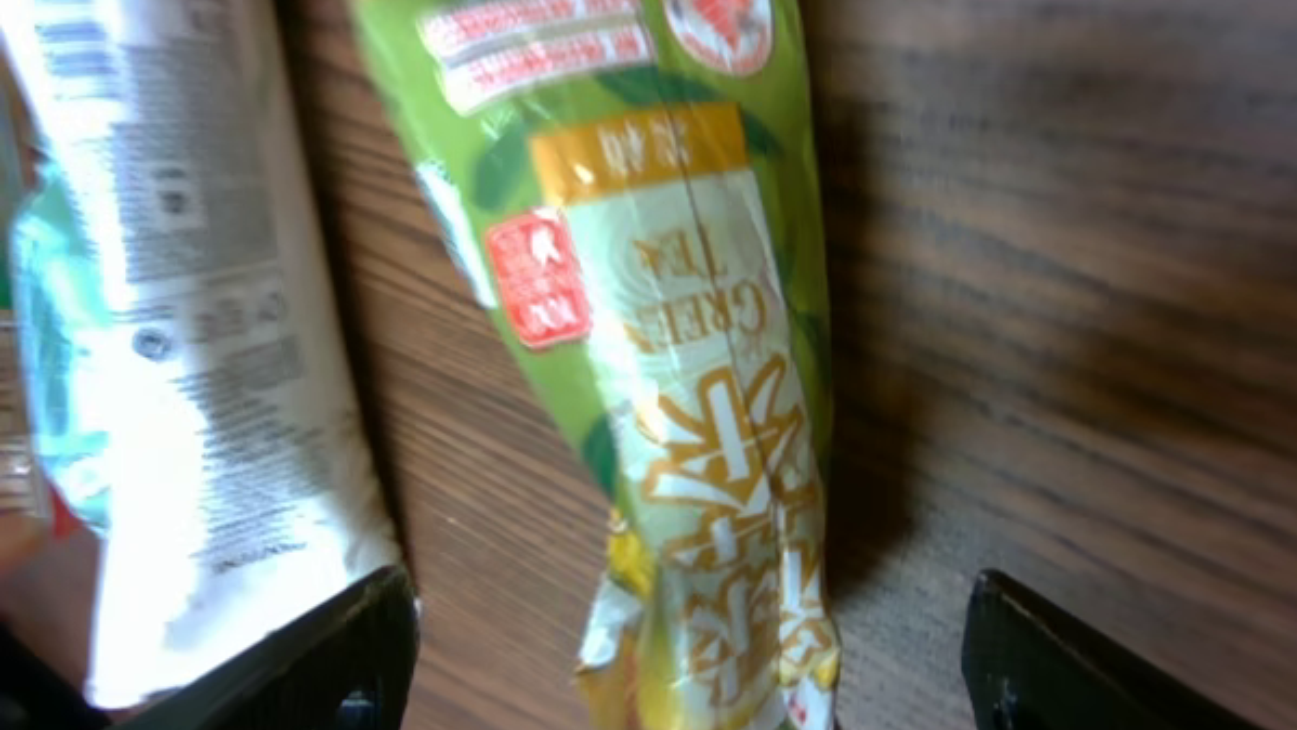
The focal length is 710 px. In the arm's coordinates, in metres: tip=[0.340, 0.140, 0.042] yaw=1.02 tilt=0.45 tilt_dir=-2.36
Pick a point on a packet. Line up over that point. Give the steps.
Packet: pixel (594, 83)
Where the gripper would land: (688, 603)
Gap right in the picture ≈ -0.016 m
Gap up in the picture ≈ 0.066 m
Picture right, in the arm's axes = (cos(yaw), sin(yaw)) = (cos(1.02), sin(1.02)) = (0.523, 0.852)
Picture up, in the arm's axes = (-sin(yaw), cos(yaw)) = (-0.852, 0.523)
Move = gap right × picture right + gap up × picture up = -0.016 × (0.523, 0.852) + 0.066 × (-0.852, 0.523) = (-0.065, 0.021) m
New position = tip + move = (0.340, 0.140) + (-0.065, 0.021) = (0.275, 0.161) m
Distance to move = √((-0.065)² + 0.021²) = 0.068 m
Lined up before moving (within 0.02 m)? 0.068 ≥ 0.02, so no
